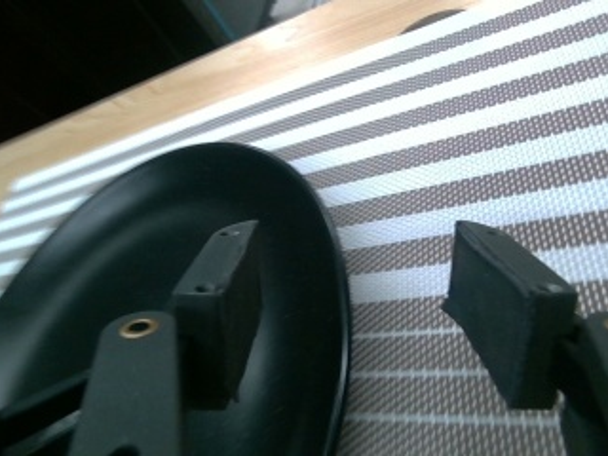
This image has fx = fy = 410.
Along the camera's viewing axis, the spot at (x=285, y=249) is 161 millimetres out.
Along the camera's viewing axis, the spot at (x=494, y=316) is 78 millimetres out.
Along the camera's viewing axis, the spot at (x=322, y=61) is 239 millimetres out.
